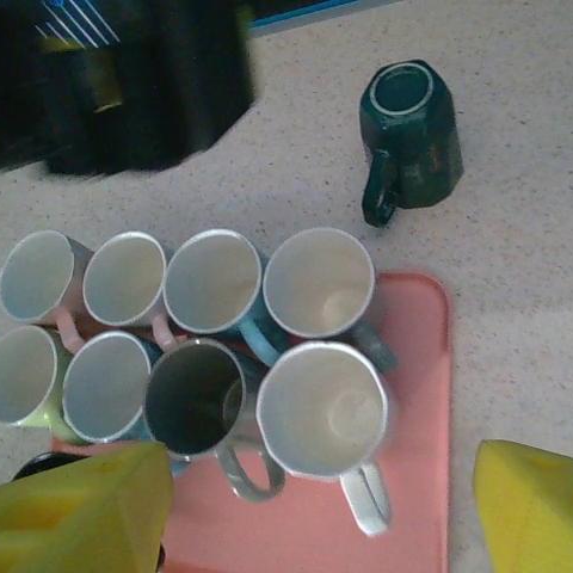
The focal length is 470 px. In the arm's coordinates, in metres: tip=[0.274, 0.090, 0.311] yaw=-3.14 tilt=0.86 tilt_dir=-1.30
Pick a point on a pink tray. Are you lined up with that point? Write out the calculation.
Pink tray: pixel (303, 530)
Where the gripper would land if it went straight down: (432, 464)
Offset right in the picture ~ -0.105 m
Offset up in the picture ~ -0.049 m
Picture right, in the arm's axes = (cos(yaw), sin(yaw)) = (cos(-3.14), sin(-3.14)) = (-1.000, -0.002)
Picture up, in the arm's axes = (-sin(yaw), cos(yaw)) = (0.002, -1.000)
Move = offset right * picture right + offset up * picture up = -0.105 * (-1.000, -0.002) + (-0.049) * (0.002, -1.000) = (0.105, 0.049) m
Target = tip + move = (0.274, 0.090) + (0.105, 0.049) = (0.379, 0.139) m
Length of the move = sqrt(0.105**2 + 0.049**2) = 0.116 m
Lined up (within 0.02 m)? 0.116 >= 0.02, so no
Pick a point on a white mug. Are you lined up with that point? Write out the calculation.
White mug: pixel (43, 269)
Where the gripper would land if it went straight down: (432, 464)
Offset right in the picture ~ -0.316 m
Offset up in the picture ~ 0.166 m
Picture right, in the arm's axes = (cos(yaw), sin(yaw)) = (cos(-3.14), sin(-3.14)) = (-1.000, -0.002)
Picture up, in the arm's axes = (-sin(yaw), cos(yaw)) = (0.002, -1.000)
Move = offset right * picture right + offset up * picture up = -0.316 * (-1.000, -0.002) + 0.166 * (0.002, -1.000) = (0.316, -0.165) m
Target = tip + move = (0.274, 0.090) + (0.316, -0.165) = (0.590, -0.075) m
Length of the move = sqrt(0.316**2 + (-0.165)**2) = 0.356 m
Lined up (within 0.02 m)? 0.356 >= 0.02, so no
